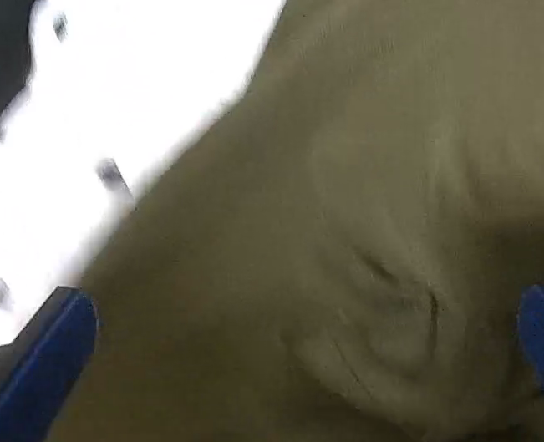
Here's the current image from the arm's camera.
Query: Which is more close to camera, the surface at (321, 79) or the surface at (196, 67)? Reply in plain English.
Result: The nearer to the camera, of the surface at (321, 79) and the surface at (196, 67), is the surface at (321, 79).
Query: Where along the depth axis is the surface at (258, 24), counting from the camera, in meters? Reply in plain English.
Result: By my estimate, the surface at (258, 24) is 0.260 meters from the camera.
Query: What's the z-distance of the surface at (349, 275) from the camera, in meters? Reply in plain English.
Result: The surface at (349, 275) appears at a camera distance of 0.211 meters.
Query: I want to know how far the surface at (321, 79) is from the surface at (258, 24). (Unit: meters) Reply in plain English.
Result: The Euclidean distance from the surface at (321, 79) to the surface at (258, 24) measures 0.072 meters.
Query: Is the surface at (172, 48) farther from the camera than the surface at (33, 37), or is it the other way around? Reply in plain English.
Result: Of the surface at (172, 48) and the surface at (33, 37), the more distant from the viewpoint is the surface at (33, 37).
